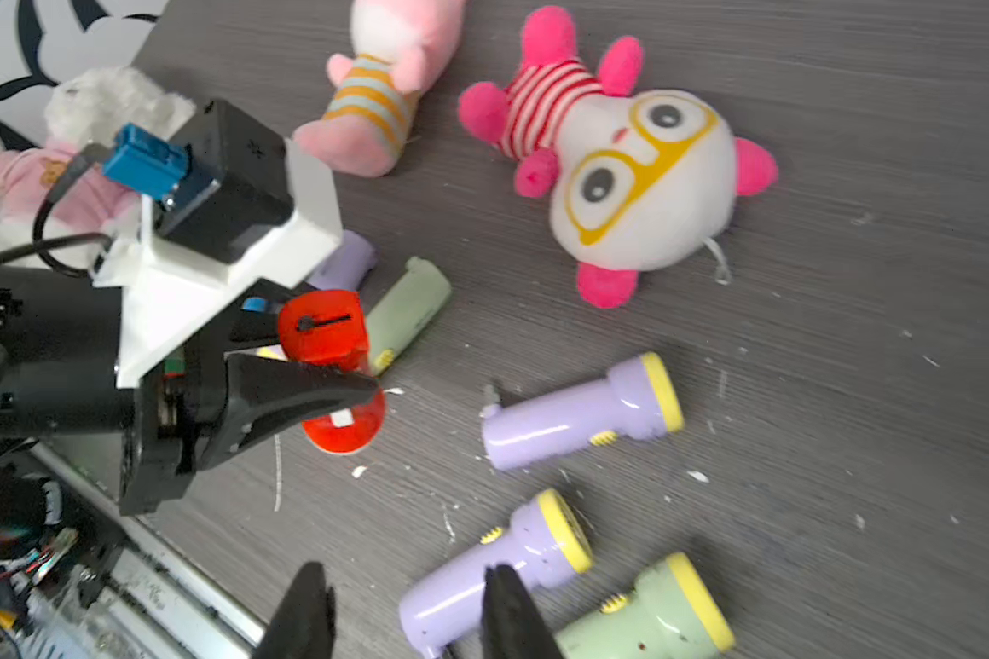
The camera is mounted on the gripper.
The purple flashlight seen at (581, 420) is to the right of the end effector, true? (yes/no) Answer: yes
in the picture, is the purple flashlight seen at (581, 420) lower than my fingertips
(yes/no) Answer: No.
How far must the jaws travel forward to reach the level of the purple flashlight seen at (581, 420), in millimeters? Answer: About 208 millimeters.
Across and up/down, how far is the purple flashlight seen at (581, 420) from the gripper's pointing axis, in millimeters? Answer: Right by 96 millimeters, down by 146 millimeters.
